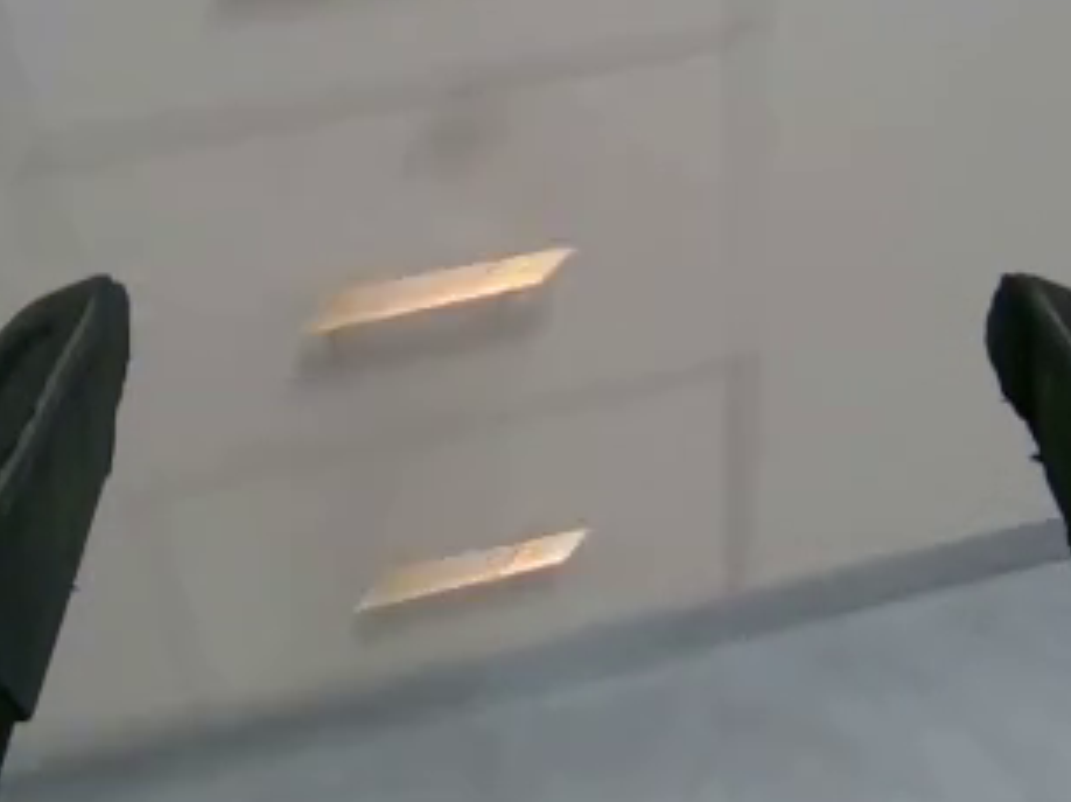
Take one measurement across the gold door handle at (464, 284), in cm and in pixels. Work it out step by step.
Physical size ≈ 15.1 cm
Endpoints: (317, 315), (560, 265)
Size in pixels = √((560 − 317)² + (315 − 265)²) = 248 px
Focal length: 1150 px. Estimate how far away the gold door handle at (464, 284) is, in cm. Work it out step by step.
Distance = focal length × physical size ÷ size in pixels = 1150 × 15.1 ÷ 248 = 70.0 cm
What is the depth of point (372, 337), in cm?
69.5
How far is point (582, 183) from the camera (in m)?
0.68
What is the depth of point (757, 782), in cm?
84.0
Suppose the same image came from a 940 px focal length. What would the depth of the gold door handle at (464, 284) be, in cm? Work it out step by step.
Distance = focal length × physical size ÷ size in pixels = 940 × 15.1 ÷ 248 = 57.2 cm
